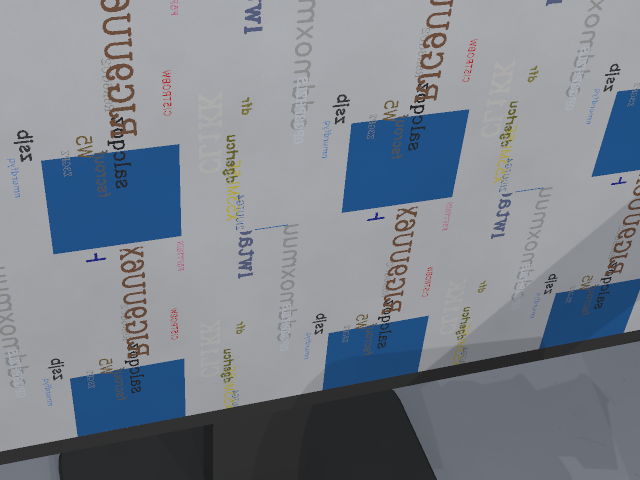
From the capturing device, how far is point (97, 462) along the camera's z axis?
62.7 centimetres

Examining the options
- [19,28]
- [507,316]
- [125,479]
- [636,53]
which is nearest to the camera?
[19,28]

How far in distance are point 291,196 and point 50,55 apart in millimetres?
125

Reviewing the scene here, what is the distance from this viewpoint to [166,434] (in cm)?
64.6

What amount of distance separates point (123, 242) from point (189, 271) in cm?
3.6

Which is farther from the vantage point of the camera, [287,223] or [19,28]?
[287,223]

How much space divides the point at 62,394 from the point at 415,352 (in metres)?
0.182

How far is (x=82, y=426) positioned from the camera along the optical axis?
0.510 metres

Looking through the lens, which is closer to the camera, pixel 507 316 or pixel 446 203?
pixel 446 203

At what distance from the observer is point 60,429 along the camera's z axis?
0.507 meters

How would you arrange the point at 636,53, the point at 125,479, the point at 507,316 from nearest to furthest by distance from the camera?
1. the point at 636,53
2. the point at 507,316
3. the point at 125,479

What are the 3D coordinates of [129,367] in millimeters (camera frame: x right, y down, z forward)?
(-90, 60, 493)

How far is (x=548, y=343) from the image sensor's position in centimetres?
58.0

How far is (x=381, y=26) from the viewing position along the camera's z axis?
0.408 metres

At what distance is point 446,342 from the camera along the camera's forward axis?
21.75 inches

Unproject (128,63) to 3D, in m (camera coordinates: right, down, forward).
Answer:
(-0.071, -0.065, 0.386)

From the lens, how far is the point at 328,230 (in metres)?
0.473

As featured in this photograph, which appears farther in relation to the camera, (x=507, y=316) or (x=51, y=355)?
(x=507, y=316)

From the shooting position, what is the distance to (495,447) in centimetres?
66.9

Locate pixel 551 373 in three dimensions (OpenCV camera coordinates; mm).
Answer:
(160, 92, 721)

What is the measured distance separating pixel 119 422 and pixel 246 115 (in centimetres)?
18.6

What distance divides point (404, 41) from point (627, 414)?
1.259 feet

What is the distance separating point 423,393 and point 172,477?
18.0 cm
